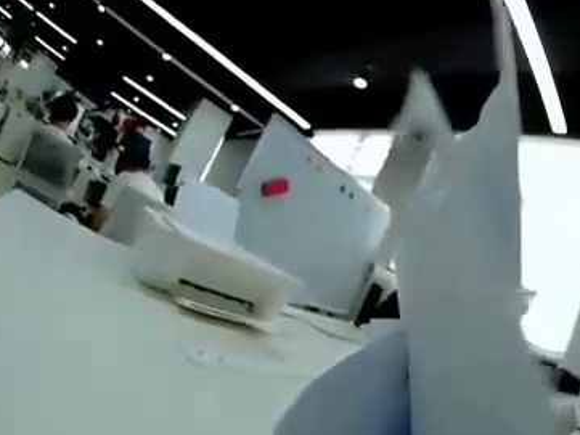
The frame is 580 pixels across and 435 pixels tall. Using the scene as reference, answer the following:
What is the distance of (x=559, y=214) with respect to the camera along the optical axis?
203.5cm

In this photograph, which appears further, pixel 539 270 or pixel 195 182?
pixel 539 270

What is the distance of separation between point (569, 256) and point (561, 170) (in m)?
0.792

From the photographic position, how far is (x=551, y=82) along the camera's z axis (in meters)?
1.603

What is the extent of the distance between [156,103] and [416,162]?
20.054 feet

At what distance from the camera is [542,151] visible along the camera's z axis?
234.5cm

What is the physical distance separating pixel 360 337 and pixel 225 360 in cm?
79.4

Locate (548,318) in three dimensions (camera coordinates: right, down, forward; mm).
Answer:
(1788, 766, 1822)

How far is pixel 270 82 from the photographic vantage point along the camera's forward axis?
14.728 feet

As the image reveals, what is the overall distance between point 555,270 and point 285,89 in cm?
391.7

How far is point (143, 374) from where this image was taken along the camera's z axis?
0.365 m

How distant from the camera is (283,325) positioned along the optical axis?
0.975 m

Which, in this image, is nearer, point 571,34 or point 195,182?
point 195,182

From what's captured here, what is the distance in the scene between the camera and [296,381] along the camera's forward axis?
56.3 cm

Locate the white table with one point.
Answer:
(37, 373)

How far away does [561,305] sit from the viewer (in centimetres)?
178.0

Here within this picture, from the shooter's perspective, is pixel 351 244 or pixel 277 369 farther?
pixel 351 244

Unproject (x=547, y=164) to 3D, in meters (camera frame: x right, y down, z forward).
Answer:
(2.164, -0.474, 2.265)
